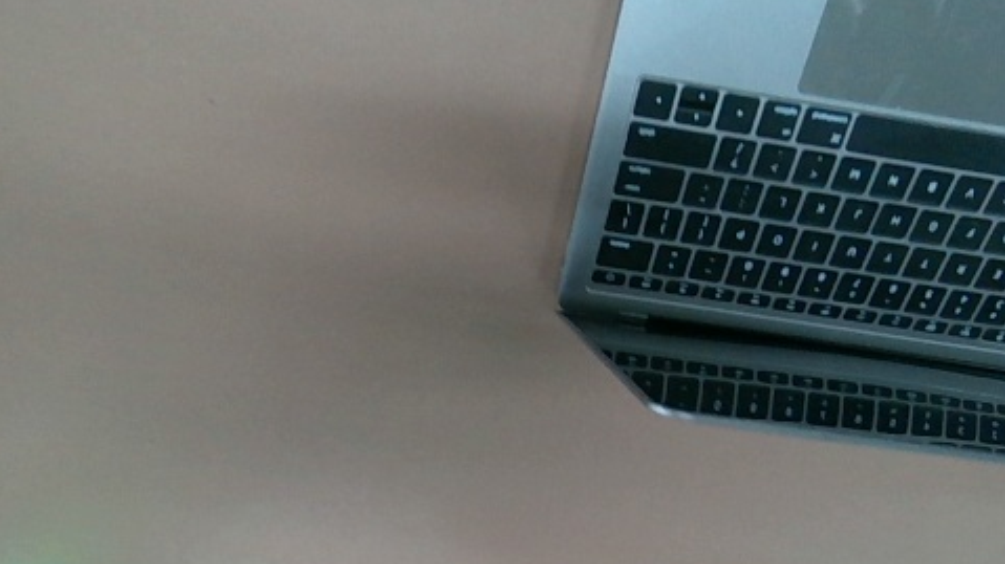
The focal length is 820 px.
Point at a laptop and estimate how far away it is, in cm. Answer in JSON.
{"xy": [838, 237], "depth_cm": 39.3}
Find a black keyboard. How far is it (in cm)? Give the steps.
Location: (773, 206)
Endpoints: (846, 324), (880, 115)
Span in the image = √((880 − 846)² + (324 − 115)²) = 212 px
Physical span ≈ 10.4 cm
Depth = focal length × physical span / span in the image = 820 × 10.4 / 212 = 40.2 cm
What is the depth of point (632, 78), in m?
0.36
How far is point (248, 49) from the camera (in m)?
0.36
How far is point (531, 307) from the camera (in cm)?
42.3
